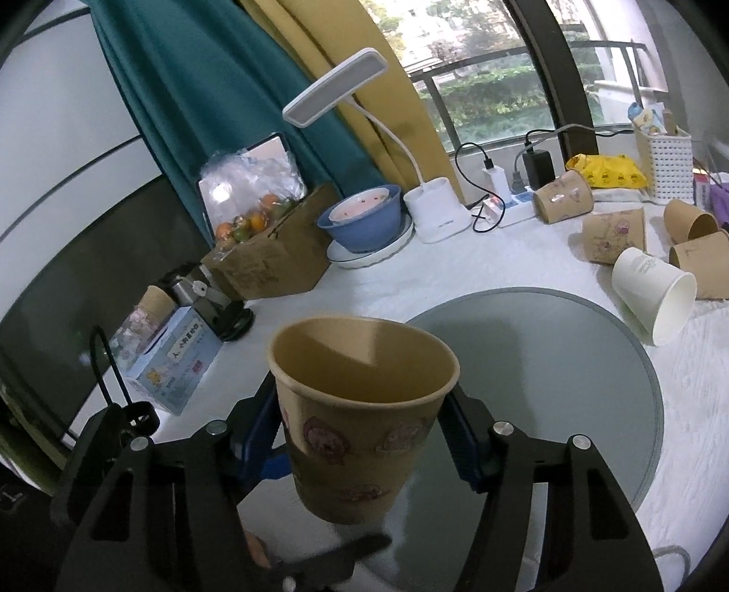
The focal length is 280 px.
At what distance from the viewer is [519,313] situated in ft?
0.877

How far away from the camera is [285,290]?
1.756 ft

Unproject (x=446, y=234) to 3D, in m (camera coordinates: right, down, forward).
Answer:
(0.137, -0.103, 0.458)

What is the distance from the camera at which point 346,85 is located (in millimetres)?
284

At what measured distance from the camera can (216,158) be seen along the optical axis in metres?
0.550

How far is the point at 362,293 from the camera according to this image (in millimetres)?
440

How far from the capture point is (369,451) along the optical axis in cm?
7.6

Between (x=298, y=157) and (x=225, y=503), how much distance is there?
2.113ft

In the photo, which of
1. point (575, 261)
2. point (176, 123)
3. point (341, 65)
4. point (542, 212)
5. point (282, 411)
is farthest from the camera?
point (176, 123)

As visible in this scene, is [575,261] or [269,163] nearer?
[575,261]

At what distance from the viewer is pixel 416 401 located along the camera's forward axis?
0.074 m

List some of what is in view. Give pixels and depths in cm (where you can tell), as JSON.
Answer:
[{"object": "blue bowl", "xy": [363, 222], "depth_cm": 44.6}, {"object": "white cup", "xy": [653, 298]}, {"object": "brown paper cup", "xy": [358, 420], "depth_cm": 7.0}, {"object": "round grey glass plate", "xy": [570, 387]}]

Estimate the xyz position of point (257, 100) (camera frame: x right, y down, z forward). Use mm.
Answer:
(-228, -423, 475)

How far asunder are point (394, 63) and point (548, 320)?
1.419 feet

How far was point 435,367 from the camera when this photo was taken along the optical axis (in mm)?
107

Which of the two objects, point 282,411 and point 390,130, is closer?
point 282,411

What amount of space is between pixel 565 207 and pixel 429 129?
25.7 centimetres

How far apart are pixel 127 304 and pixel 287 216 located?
37.5 cm
